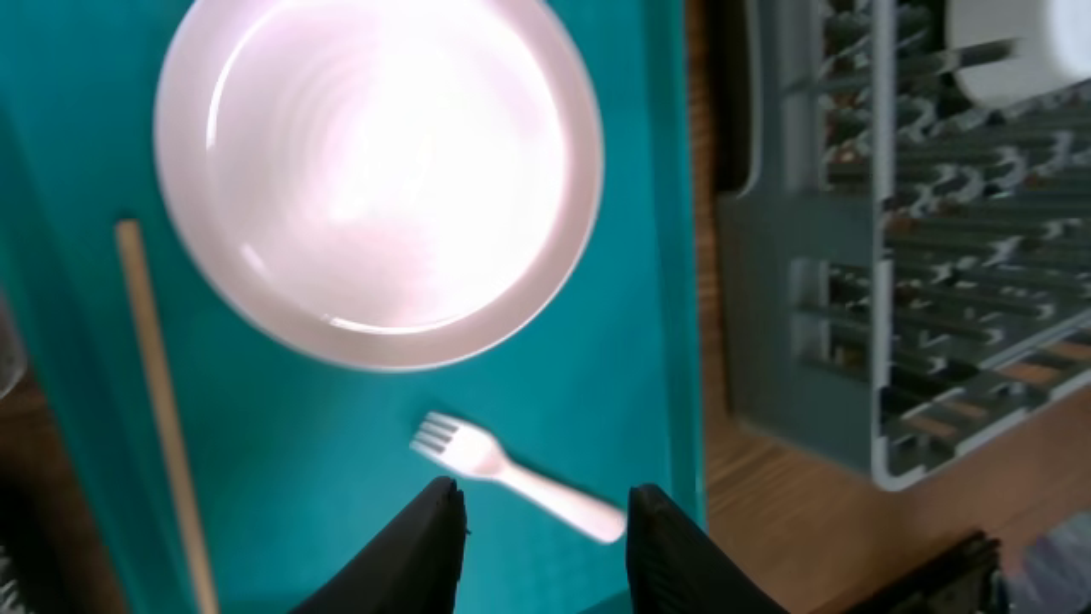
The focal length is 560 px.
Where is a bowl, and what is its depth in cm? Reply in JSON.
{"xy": [380, 125], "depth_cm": 24.7}
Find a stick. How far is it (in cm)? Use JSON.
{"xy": [126, 231], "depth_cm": 21.8}
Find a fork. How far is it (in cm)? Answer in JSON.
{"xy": [452, 442], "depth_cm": 28.8}
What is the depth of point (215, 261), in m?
0.22
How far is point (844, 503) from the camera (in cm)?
46.0
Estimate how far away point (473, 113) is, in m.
0.26
